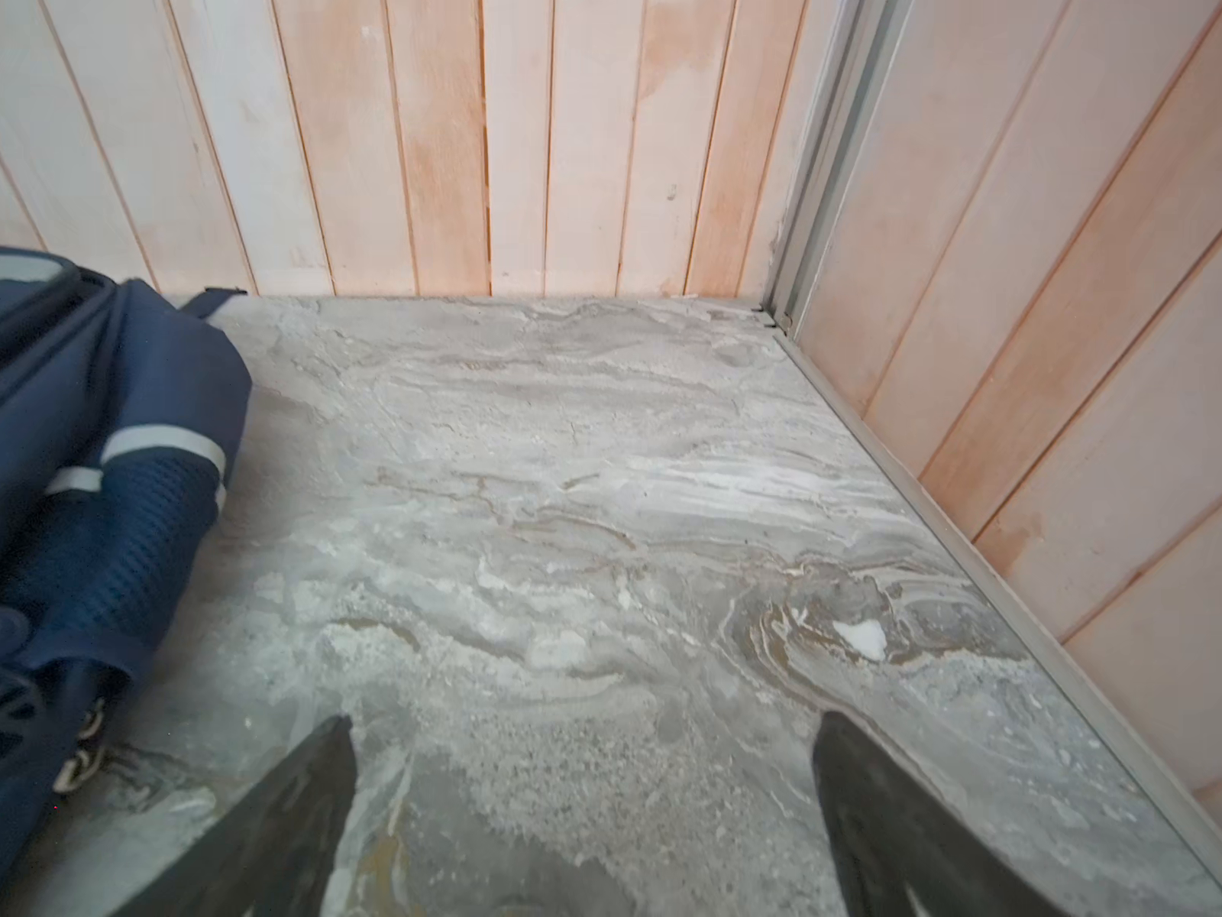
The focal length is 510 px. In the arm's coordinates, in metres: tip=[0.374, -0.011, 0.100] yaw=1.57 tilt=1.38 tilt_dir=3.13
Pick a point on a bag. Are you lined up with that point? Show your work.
Bag: at (69, 396)
Going straight down, the gripper lands at: (562, 894)
Offset right in the image: about -0.190 m
Offset up in the image: about 0.123 m
Image right, in the arm's axes = (cos(yaw), sin(yaw)) = (cos(1.57), sin(1.57)) = (0.001, 1.000)
Image up, in the arm's axes = (-sin(yaw), cos(yaw)) = (-1.000, 0.001)
Move = offset right * image right + offset up * image up = -0.190 * (0.001, 1.000) + 0.123 * (-1.000, 0.001) = (-0.123, -0.190) m
Goal = tip + move = (0.374, -0.011) + (-0.123, -0.190) = (0.251, -0.201) m
Distance to move = sqrt((-0.123)^2 + (-0.190)^2) = 0.226 m
Lined up (within 0.02 m)? 0.226 >= 0.02, so no
